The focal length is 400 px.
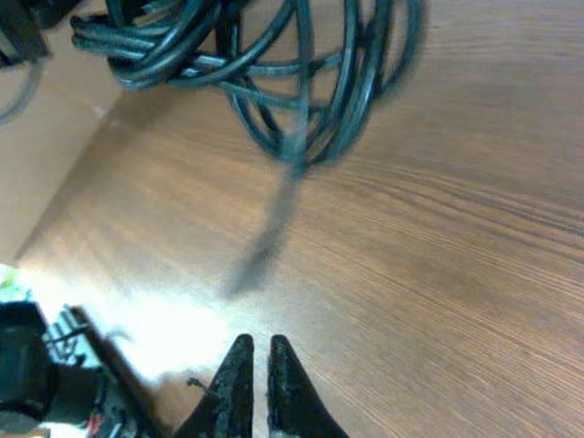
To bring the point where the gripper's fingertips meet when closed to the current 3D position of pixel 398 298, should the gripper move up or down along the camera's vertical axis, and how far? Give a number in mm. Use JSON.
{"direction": "down", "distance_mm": 33}

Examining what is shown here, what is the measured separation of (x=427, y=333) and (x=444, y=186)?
0.131m

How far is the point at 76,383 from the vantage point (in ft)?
1.375

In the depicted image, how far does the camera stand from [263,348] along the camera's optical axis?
1.285ft

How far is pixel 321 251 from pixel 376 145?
127mm

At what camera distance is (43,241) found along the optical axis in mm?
796

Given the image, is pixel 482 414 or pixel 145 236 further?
pixel 145 236

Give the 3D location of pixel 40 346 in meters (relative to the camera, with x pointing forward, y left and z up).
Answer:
(0.395, 0.265, -0.134)

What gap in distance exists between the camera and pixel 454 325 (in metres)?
0.310

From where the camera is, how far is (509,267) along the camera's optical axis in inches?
12.10

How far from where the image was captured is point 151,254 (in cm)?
56.2

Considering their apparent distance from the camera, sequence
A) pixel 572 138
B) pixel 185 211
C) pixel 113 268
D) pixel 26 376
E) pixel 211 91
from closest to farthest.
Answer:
1. pixel 572 138
2. pixel 26 376
3. pixel 185 211
4. pixel 113 268
5. pixel 211 91

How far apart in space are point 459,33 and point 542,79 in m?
0.111

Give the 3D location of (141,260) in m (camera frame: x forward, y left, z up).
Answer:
(0.568, 0.222, -0.062)

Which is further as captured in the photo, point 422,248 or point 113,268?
point 113,268

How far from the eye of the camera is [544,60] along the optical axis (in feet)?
1.194

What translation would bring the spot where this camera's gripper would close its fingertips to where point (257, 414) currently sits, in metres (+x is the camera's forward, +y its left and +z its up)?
(0.269, 0.025, -0.146)

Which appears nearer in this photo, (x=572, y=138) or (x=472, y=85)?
(x=572, y=138)

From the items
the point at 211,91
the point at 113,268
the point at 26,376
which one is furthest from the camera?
the point at 211,91

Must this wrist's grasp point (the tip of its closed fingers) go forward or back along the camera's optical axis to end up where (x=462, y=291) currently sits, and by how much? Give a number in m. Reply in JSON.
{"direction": "forward", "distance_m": 0.223}

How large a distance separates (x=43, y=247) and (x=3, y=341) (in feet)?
1.572

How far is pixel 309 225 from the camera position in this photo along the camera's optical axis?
426mm

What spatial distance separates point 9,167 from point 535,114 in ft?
3.005

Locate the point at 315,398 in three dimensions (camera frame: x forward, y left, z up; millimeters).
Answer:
(65, -4, -29)

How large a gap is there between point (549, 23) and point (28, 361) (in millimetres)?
591

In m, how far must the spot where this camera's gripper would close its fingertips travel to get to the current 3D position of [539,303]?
0.264

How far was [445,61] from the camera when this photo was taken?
0.423 m
